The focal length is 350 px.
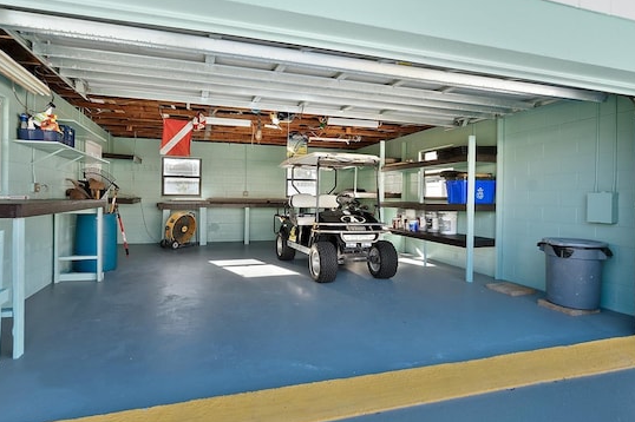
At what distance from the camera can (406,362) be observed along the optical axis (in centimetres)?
280

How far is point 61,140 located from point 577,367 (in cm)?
558

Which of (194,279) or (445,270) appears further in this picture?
(445,270)

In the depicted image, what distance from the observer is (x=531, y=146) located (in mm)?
5302

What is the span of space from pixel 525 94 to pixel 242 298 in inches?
166

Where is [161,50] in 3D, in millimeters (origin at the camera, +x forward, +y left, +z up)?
(3316, 1520, 1562)

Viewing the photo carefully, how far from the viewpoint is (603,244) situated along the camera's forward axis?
416 centimetres

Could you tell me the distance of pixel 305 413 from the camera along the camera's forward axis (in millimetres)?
2068

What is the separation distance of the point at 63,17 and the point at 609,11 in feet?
13.9

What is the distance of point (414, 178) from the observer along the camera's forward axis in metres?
8.08

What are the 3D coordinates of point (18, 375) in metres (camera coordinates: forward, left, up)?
(2.36, 2.08, -1.14)

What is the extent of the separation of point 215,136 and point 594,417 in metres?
8.63

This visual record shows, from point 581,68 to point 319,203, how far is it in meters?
3.70

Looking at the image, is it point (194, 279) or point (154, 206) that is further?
point (154, 206)

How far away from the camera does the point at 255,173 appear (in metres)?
10.2

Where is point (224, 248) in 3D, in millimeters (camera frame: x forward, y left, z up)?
(8606, 2300, -913)

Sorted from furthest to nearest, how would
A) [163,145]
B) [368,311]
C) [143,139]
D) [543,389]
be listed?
[143,139] > [163,145] > [368,311] > [543,389]

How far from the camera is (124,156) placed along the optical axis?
27.2 ft

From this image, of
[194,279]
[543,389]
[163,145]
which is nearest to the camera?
[543,389]

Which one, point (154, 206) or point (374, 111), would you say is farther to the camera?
point (154, 206)

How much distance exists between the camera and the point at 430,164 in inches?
251

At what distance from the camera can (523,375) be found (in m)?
2.64

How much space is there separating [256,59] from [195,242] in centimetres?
701
